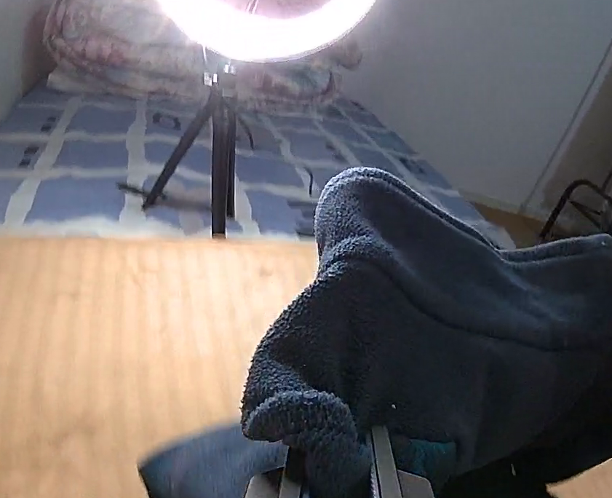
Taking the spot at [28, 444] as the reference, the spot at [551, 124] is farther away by 170 cm.
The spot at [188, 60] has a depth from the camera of 84 cm.
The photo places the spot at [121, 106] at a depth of 85 cm.
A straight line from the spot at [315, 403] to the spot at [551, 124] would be 230 cm long.
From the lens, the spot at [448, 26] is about 152 cm away.
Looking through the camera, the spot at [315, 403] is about 10 cm away.
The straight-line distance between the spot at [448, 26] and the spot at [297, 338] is 174 cm.
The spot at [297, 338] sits 12 cm from the camera.
